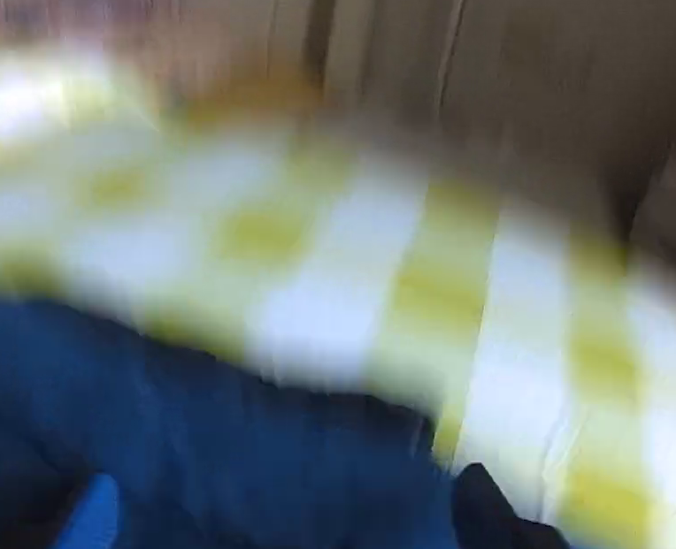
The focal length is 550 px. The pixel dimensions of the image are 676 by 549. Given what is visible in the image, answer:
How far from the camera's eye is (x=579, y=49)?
0.921 m

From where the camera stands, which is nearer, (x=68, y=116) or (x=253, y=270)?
(x=253, y=270)

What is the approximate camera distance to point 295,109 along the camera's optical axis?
2.965 ft

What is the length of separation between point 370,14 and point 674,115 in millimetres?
636

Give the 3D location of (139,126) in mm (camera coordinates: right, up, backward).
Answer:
(-164, 128, -426)

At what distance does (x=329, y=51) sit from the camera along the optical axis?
3.413 ft

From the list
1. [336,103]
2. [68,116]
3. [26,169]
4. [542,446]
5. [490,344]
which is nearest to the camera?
[542,446]

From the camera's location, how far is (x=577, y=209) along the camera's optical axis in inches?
32.05

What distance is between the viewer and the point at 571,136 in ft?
3.343

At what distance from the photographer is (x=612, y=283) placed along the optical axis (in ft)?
1.204

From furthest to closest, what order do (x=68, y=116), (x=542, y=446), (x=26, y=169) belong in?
(x=68, y=116) > (x=26, y=169) > (x=542, y=446)

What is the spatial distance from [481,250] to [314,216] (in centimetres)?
11.5

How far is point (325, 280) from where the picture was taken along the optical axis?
11.96 inches

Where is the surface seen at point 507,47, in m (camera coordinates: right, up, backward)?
(0.334, 0.447, -0.963)

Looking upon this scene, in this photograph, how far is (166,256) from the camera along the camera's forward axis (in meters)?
0.294

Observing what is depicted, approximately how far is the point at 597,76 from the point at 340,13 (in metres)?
0.517

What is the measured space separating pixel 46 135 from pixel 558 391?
0.420 meters

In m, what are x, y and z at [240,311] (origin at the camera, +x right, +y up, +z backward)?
(-0.049, -0.018, -0.268)

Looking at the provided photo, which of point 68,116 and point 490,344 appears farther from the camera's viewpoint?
point 68,116

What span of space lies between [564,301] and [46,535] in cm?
33.1

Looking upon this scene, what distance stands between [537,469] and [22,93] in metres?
0.465

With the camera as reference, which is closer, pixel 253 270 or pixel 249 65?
pixel 253 270

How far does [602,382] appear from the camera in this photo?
0.283 metres
